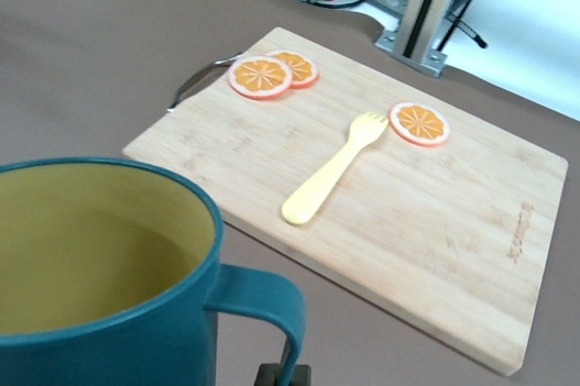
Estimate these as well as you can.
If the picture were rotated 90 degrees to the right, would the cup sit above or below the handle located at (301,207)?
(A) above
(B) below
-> A
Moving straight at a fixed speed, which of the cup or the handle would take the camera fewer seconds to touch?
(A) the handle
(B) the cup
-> B
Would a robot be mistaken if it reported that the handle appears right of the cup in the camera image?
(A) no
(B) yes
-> A
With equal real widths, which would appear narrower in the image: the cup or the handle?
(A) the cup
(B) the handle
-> B
